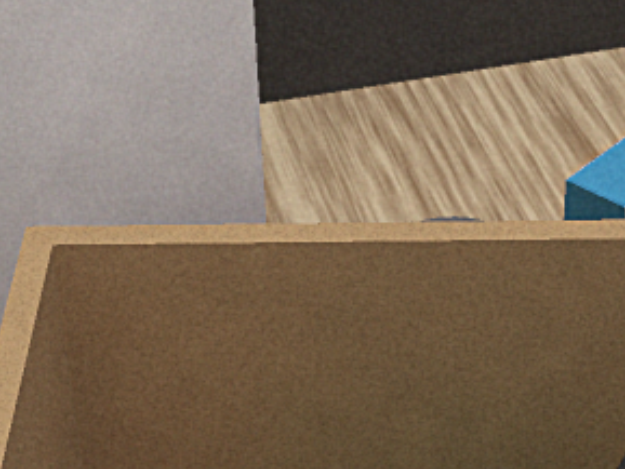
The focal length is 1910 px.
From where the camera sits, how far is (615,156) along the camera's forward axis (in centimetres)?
66.8

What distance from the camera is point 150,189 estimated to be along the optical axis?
737 mm

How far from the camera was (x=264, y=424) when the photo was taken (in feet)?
2.145

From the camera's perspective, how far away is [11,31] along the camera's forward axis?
657mm
